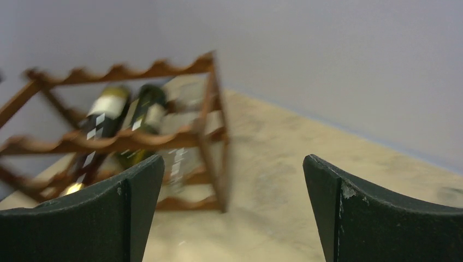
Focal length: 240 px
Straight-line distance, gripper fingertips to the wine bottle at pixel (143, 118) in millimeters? ~384 millimeters
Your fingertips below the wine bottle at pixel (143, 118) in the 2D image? yes
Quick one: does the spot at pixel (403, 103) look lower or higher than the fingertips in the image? higher
